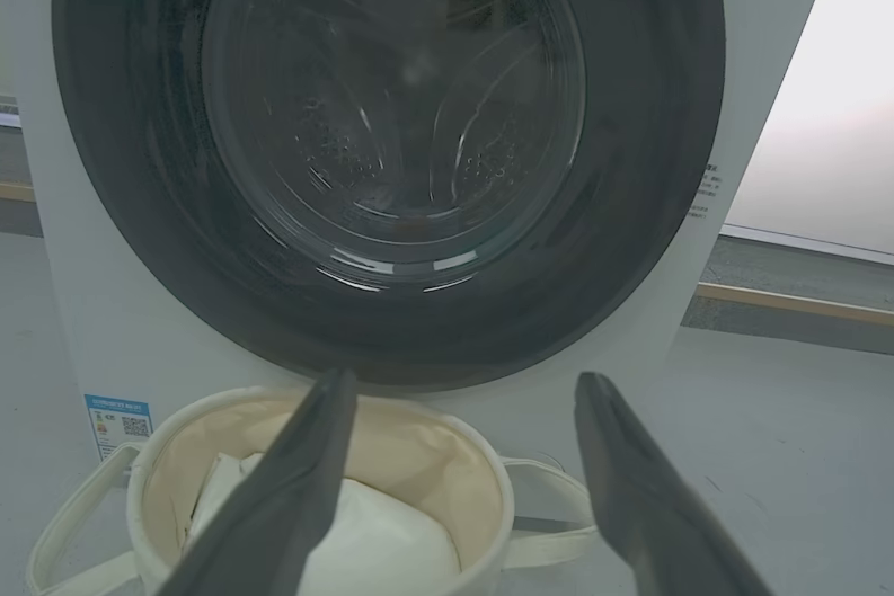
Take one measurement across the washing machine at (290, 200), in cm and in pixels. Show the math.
Actual span ≈ 60.8 cm
Edge pixels: (36, 200), (729, 200)
Apparent span = 729 − 36 = 693 px
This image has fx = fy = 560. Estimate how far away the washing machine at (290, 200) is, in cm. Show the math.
Depth = focal length × actual span / apparent span = 560 × 60.8 / 693 = 49.1 cm
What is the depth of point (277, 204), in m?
0.52
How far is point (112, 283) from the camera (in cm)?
52.3
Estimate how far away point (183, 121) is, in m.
0.44
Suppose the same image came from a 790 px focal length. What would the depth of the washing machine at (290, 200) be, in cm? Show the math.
Depth = focal length × actual span / apparent span = 790 × 60.8 / 693 = 69.3 cm
